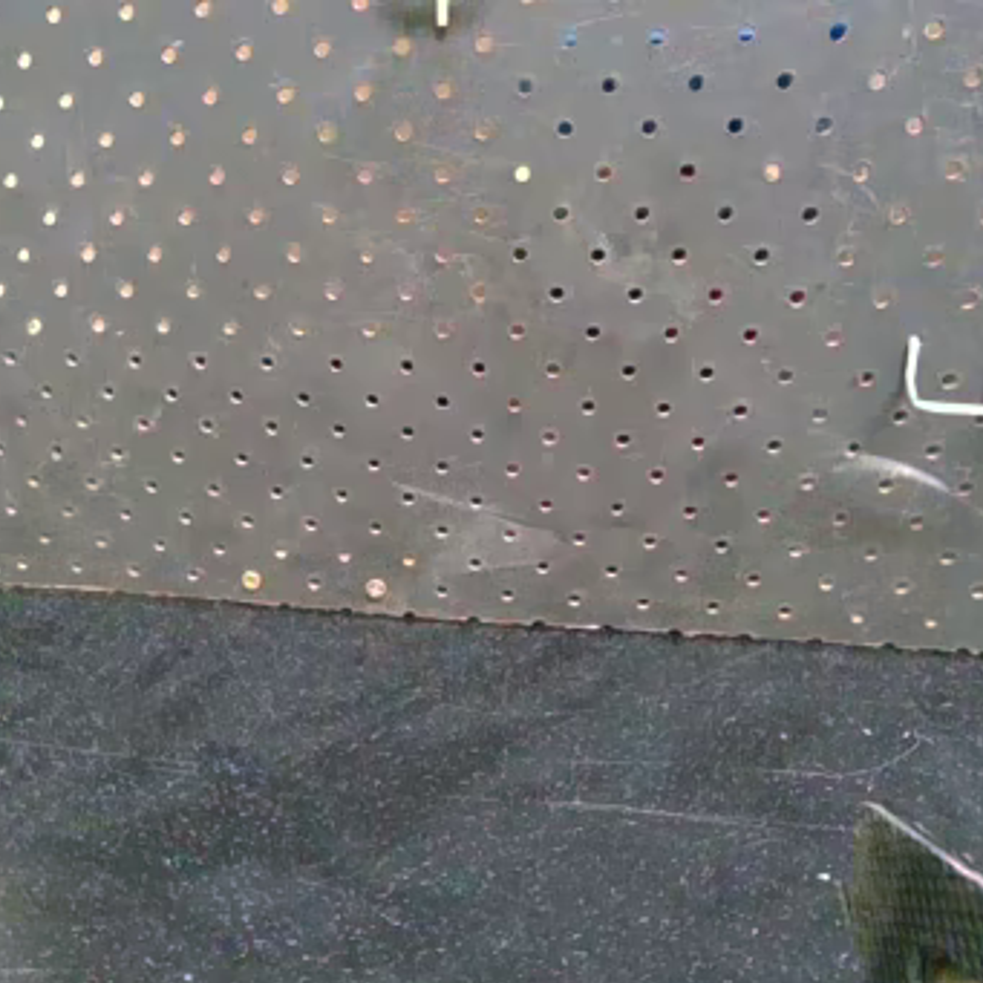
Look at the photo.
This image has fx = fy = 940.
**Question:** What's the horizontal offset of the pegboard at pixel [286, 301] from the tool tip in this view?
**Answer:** Left by 48 millimeters

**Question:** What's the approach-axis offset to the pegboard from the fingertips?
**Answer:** About 260 millimeters

